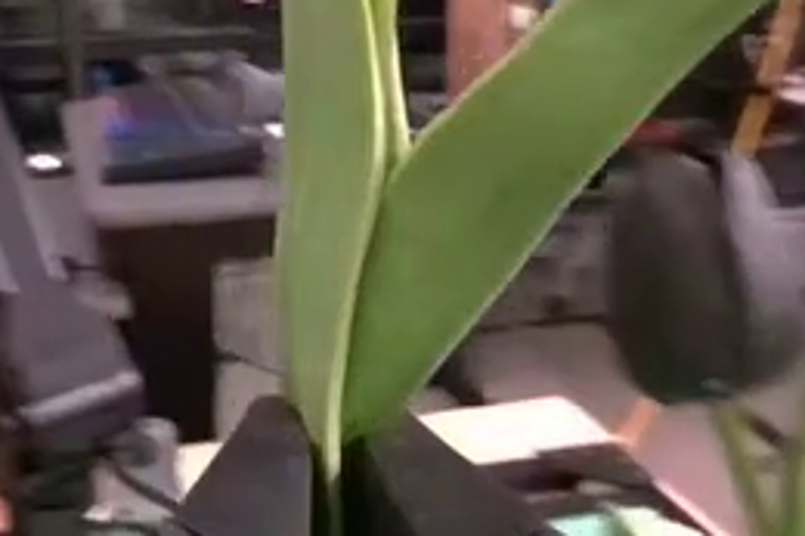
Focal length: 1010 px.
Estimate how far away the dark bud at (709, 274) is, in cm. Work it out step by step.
Physical size: about 4.1 cm
Opposite edges: (709, 156), (709, 398)
Size in pixels = 398 - 156 = 242 px
Distance from the camera = focal length * physical size / size in pixels = 1010 * 4.1 / 242 = 17.1 cm
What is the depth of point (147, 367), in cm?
92.5
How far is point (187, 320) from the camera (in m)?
0.920
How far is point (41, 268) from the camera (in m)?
0.539
